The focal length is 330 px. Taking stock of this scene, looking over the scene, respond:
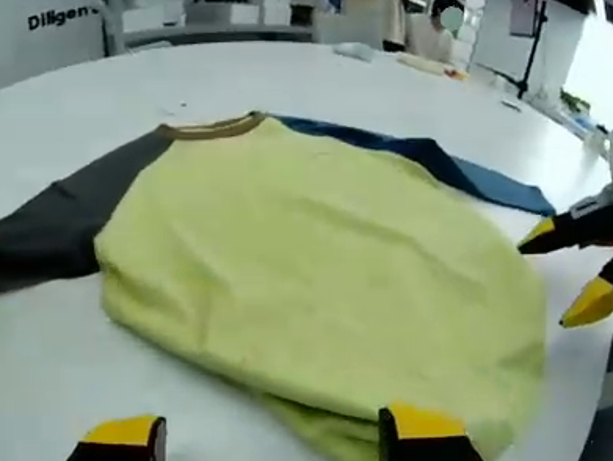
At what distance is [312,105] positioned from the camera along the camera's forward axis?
50.0 cm

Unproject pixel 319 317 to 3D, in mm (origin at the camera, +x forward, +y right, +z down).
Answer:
(193, 8, 51)

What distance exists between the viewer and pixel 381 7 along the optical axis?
4.647ft

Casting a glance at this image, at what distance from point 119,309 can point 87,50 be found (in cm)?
255.0

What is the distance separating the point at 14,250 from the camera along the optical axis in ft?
0.528

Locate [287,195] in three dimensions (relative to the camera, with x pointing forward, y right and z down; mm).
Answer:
(285, -16, -30)

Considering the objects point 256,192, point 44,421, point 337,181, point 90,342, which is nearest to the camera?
point 44,421

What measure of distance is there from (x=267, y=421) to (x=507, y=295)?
0.214 meters

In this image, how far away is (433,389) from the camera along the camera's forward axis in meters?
0.166

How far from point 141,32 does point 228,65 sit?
141.1cm

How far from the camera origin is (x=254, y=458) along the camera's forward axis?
0.125m

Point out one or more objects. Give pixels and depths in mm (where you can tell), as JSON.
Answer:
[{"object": "white round-edged table", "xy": [29, 358], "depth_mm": 130}, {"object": "blue sleeve", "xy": [471, 171]}]

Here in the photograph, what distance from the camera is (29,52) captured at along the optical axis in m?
1.441

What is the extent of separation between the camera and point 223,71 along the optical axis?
621 millimetres

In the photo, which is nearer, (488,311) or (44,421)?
(44,421)

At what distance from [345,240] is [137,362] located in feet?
0.553

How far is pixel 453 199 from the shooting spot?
0.341 meters
